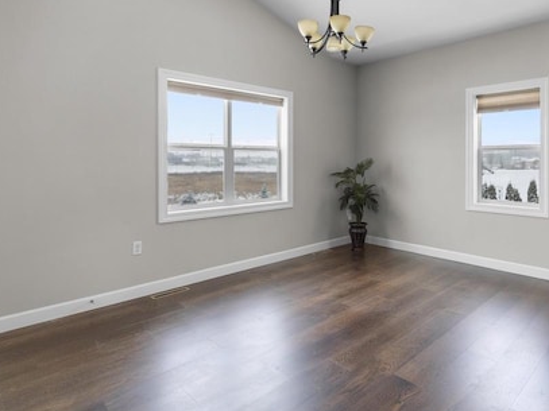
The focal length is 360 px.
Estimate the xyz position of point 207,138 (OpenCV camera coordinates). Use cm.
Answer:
(-72, -78, 422)

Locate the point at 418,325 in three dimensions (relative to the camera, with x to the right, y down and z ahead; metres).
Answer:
(1.13, 0.93, 2.76)

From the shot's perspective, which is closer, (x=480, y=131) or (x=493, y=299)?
(x=493, y=299)

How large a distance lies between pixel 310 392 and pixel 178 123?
2956mm

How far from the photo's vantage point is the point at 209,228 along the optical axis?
13.7 feet

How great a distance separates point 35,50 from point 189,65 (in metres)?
1.24

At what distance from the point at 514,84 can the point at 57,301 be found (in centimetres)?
486

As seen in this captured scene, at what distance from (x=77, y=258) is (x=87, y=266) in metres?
0.10

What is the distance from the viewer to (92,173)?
3460 millimetres

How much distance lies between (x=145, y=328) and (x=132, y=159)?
1.51 m

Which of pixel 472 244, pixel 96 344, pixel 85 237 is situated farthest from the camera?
pixel 472 244

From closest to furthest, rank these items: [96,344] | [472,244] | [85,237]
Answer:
[96,344] → [85,237] → [472,244]

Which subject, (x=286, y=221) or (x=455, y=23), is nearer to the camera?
(x=455, y=23)

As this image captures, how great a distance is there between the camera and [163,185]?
3.82 meters

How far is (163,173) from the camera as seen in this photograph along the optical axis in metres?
3.80

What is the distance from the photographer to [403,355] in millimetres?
2375

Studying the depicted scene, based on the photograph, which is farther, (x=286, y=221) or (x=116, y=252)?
(x=286, y=221)

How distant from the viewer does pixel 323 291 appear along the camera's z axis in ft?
11.9

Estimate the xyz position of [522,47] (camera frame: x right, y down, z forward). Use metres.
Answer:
(2.72, -1.73, 3.46)

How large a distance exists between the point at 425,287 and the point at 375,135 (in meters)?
2.53

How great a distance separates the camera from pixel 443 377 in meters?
2.09

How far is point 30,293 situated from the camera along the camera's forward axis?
10.8ft

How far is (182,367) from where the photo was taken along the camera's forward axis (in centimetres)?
248
